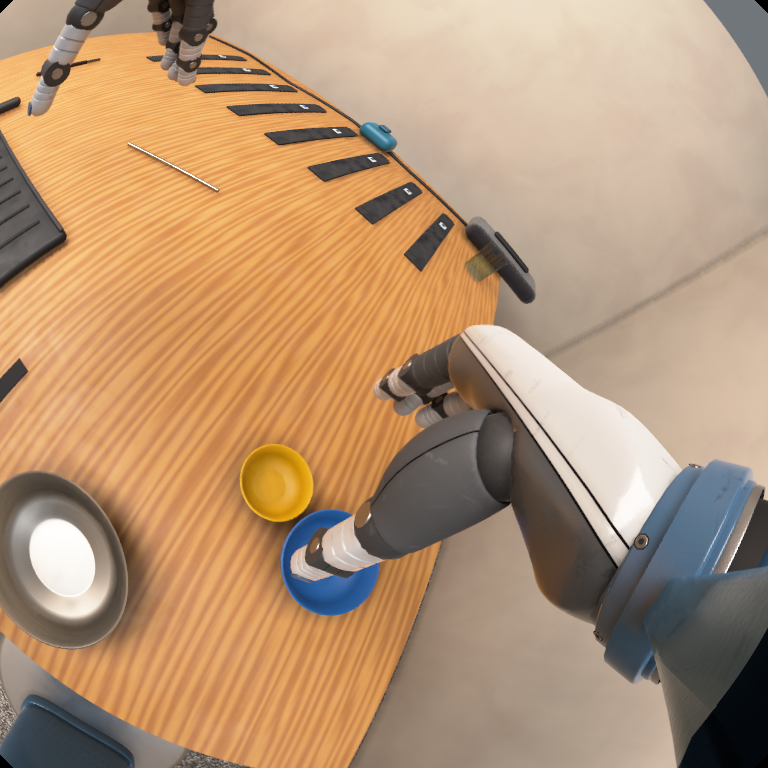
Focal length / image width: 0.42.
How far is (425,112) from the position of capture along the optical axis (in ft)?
3.72

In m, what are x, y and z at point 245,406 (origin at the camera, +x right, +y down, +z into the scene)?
(-0.179, 0.029, 0.389)

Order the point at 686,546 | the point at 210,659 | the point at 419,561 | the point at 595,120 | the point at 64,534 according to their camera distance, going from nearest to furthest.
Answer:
1. the point at 686,546
2. the point at 64,534
3. the point at 210,659
4. the point at 419,561
5. the point at 595,120

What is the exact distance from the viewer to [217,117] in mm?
562

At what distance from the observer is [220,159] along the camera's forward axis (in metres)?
0.52

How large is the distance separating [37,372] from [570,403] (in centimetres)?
47.9

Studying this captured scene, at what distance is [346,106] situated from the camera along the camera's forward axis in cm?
120.7

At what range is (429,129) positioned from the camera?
119.1cm

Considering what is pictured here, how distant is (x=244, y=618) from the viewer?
0.905ft

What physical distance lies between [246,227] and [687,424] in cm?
143.4

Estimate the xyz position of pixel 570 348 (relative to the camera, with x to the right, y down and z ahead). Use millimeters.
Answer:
(1088, -207, 1655)

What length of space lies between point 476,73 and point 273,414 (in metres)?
1.61

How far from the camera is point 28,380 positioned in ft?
0.68

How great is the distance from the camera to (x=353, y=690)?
0.30 m

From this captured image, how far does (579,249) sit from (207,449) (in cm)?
171.7

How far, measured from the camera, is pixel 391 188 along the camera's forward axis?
93.6 centimetres

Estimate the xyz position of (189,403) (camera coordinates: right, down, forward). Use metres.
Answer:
(-0.237, 0.024, 0.342)

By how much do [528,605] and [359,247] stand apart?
122.0cm

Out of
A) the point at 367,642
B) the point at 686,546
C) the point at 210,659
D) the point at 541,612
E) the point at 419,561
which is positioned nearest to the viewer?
the point at 686,546

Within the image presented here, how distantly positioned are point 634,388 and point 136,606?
5.349ft

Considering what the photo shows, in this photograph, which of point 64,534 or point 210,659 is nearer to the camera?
point 64,534

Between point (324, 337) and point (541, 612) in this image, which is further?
point (541, 612)
